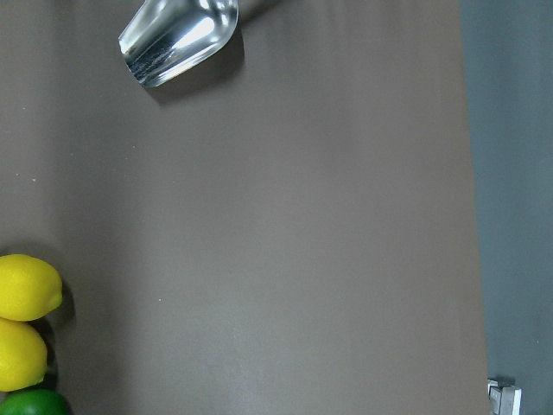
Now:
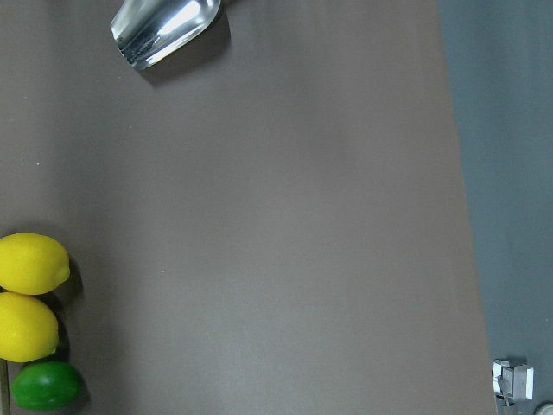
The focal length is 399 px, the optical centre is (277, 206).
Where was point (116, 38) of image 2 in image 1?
[124, 52]
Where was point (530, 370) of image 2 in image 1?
[518, 391]
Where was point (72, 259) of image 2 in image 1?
[65, 284]
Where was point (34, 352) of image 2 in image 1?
[20, 381]
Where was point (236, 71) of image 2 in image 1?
[248, 93]
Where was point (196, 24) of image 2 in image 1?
[210, 43]
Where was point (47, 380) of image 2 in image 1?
[33, 411]
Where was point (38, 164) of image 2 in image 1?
[34, 180]
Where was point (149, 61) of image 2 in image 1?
[159, 78]
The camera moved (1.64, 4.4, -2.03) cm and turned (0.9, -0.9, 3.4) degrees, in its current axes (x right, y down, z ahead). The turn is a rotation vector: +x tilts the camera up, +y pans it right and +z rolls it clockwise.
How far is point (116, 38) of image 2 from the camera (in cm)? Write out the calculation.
Match in image 1: (124, 52)
Lens distortion: small
Corrected for the turn = (124, 52) rotated by (-0.9, 0.9, -3.4) degrees = (123, 69)
Shift in y = 69 - 38 = 31 px
Pixels from centre = 69 - 206 = -137 px
Depth = (focal length × move down - pixels from centre × move ahead) / shift = (399 × 4.4 - (-137) × (-2.03)) / 31 = (1755.6 - 278.11) / 31 = 1477.49 / 31 = 47.7 cm
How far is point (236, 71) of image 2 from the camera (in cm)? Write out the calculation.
Match in image 1: (248, 93)
Lens distortion: small
Corrected for the turn = (248, 93) rotated by (-0.9, 0.9, -3.4) degrees = (248, 102)
Shift in y = 102 - 71 = 31 px
Pixels from centre = 102 - 206 = -104 px
Depth = (focal length × move down - pixels from centre × move ahead) / shift = (399 × 4.4 - (-104) × (-2.03)) / 31 = (1755.6 - 211.12) / 31 = 1544.48 / 31 = 49.8 cm
